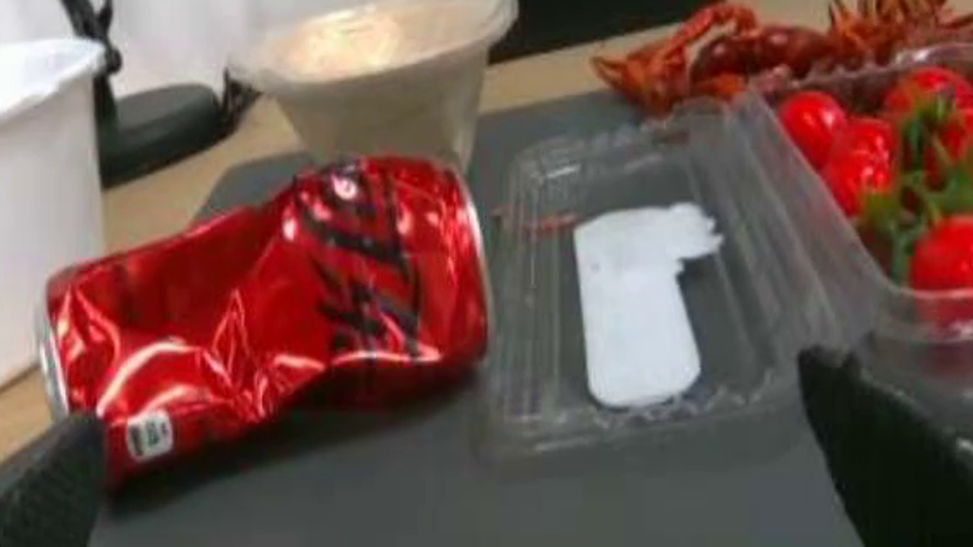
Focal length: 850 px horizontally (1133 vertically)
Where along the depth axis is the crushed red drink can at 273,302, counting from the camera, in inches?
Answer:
It's 10.5 inches away.
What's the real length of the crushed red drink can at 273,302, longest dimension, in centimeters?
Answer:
Maybe 13.3 centimeters.
